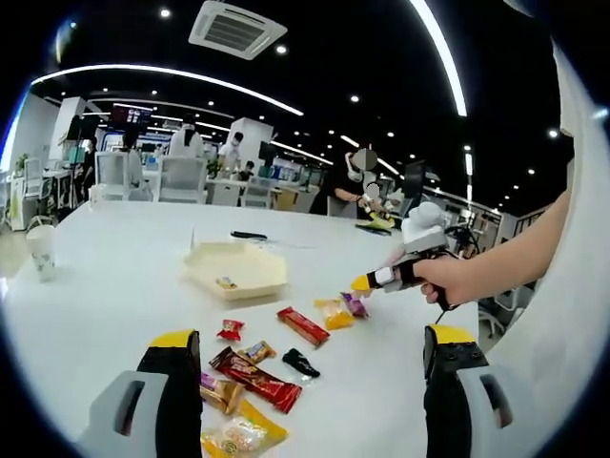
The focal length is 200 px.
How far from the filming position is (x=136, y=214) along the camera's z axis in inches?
21.11

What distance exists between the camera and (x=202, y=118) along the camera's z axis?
4689 millimetres

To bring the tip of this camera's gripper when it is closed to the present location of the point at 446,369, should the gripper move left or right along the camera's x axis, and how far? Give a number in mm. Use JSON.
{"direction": "right", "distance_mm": 62}

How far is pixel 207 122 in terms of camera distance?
4.851 metres

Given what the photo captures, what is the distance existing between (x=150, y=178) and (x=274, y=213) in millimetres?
2023

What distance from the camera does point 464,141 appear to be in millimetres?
2950

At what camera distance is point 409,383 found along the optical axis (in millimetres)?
195

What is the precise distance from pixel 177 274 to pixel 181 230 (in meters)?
0.264

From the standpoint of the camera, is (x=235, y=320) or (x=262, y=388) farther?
(x=235, y=320)

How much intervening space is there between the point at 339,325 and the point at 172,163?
1.744 m

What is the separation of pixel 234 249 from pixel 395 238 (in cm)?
122.4

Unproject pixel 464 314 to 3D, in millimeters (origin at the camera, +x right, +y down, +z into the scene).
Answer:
(439, 218, 413)

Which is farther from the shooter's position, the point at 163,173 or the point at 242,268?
the point at 163,173

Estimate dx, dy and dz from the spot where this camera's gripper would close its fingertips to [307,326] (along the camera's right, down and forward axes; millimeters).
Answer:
(0, 79, 148)

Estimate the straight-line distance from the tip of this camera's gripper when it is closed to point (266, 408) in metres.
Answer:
0.123

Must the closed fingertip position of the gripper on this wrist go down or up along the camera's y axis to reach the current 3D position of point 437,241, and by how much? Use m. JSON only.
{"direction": "up", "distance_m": 0.043}

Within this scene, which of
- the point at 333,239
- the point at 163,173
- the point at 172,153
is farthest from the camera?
the point at 172,153

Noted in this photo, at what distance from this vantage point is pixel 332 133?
16.406 feet

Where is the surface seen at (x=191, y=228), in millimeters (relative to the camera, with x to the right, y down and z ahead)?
(-371, -26, 560)

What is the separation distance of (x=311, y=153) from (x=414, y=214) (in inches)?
217.27

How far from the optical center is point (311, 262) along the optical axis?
1.813 feet

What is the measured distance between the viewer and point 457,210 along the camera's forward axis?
462.6 cm

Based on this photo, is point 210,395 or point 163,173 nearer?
point 210,395

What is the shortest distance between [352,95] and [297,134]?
95.67 inches

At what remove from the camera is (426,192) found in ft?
16.586

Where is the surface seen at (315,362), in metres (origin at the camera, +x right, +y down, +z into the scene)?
(0.008, 0.158, 0.221)

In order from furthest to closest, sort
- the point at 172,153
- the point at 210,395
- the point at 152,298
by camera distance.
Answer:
1. the point at 172,153
2. the point at 152,298
3. the point at 210,395
